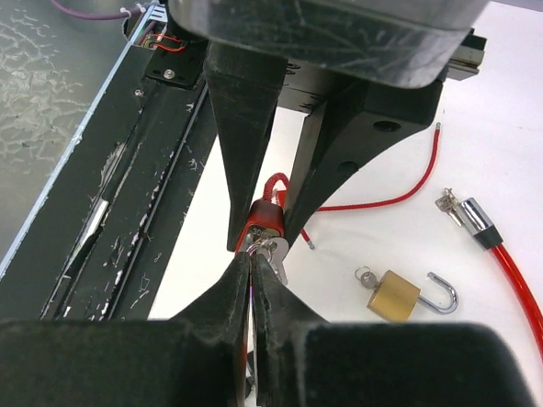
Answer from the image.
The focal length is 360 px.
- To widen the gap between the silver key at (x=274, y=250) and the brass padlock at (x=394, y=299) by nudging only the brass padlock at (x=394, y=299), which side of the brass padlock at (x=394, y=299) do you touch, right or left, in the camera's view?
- left
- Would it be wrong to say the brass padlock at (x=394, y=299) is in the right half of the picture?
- no
